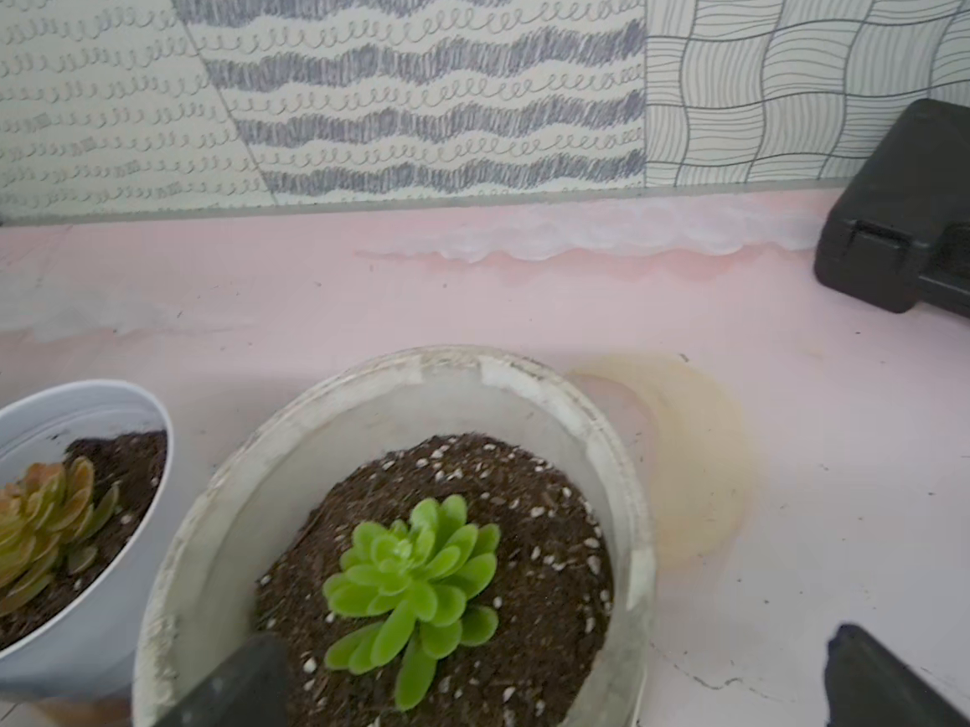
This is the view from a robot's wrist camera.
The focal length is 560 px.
How deep is the wide white pot at (611, 509) relative to the fingertips, in the gripper's pointing direction? Answer in a sentence.
Answer:
The fingertips would come level with the wide white pot at (611, 509) after a forward move of 0.088 m.
The wide white pot at (611, 509) sits on which side of the fingers, left or right? Answer in a sentence.
Answer:
In this image, the wide white pot at (611, 509) sits on the gripper's right.
